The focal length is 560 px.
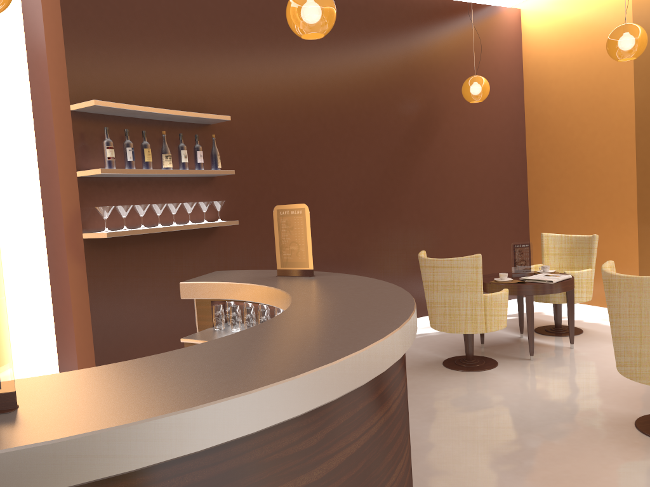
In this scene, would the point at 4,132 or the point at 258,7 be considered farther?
the point at 258,7

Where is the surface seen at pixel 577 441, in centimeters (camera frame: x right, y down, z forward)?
(150, 118, 335)

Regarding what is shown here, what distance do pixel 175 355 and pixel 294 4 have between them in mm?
2335

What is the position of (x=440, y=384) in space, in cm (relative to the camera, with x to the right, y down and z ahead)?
(93, 113, 450)

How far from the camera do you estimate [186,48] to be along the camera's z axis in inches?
182

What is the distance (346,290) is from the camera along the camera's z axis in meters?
2.62

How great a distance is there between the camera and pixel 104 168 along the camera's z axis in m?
3.71

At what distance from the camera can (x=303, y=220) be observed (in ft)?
10.4

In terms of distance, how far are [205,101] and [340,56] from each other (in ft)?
5.76

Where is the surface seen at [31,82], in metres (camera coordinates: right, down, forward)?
(-2.57, -1.41, 4.92)

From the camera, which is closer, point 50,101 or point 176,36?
point 176,36

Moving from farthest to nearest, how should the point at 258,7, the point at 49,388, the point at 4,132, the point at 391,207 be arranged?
the point at 391,207 > the point at 258,7 > the point at 4,132 > the point at 49,388

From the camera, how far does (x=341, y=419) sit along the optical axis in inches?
61.7

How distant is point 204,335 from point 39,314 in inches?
79.1

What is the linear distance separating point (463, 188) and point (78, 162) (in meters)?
4.52

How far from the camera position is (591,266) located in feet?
18.5

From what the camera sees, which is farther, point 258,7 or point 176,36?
point 258,7

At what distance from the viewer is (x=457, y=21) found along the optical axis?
6.71m

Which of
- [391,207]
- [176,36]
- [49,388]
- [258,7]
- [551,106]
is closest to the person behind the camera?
[49,388]

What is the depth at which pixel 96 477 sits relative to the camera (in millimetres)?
1098

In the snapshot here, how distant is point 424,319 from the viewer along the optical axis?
22.1 feet

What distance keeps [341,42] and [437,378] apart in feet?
11.5

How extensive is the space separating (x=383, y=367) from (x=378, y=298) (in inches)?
27.0
